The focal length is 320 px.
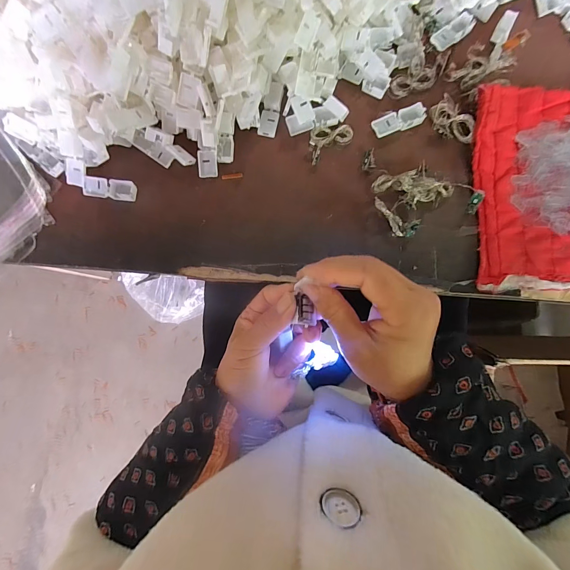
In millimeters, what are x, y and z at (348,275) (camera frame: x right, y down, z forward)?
(41, -6, 208)

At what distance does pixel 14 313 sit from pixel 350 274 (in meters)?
1.276

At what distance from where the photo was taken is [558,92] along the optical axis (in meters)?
0.338

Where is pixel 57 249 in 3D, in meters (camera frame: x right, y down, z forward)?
(-0.244, -0.038, 0.339)

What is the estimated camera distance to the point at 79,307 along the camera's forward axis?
1.057m

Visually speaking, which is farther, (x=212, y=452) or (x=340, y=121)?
(x=340, y=121)

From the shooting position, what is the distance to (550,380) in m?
0.943

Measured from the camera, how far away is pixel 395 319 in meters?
0.202

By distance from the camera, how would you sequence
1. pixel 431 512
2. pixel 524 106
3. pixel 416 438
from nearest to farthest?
pixel 431 512
pixel 416 438
pixel 524 106

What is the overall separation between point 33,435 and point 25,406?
0.094 meters

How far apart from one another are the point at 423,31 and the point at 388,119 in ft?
0.314

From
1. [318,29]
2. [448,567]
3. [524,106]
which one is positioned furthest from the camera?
[524,106]

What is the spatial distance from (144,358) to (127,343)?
0.251 ft

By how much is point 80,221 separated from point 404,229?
0.346 metres

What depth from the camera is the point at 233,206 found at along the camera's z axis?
34.3 centimetres

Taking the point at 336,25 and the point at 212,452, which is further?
the point at 336,25

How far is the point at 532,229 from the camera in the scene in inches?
12.98

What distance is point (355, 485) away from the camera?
199 mm

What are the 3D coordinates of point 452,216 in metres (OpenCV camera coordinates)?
(0.177, -0.072, 0.334)

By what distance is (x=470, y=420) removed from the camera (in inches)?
8.95

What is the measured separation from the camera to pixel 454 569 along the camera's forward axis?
6.00 inches

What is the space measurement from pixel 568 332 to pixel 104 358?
1465 millimetres

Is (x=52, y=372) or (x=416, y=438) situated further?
(x=52, y=372)
